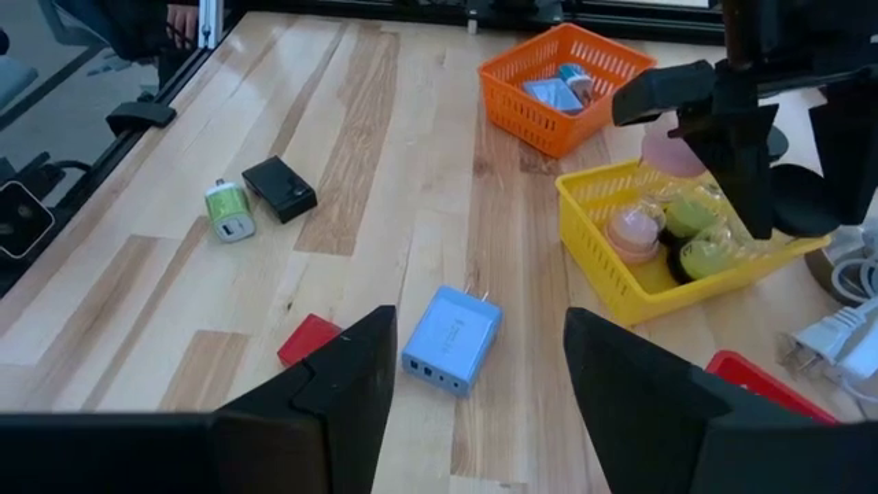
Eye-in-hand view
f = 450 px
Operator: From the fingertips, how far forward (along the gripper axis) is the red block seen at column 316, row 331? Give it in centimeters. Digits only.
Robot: 14.8
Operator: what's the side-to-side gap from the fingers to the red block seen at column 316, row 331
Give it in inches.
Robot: left 3.5
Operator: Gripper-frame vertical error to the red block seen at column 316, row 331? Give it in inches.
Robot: down 3.6
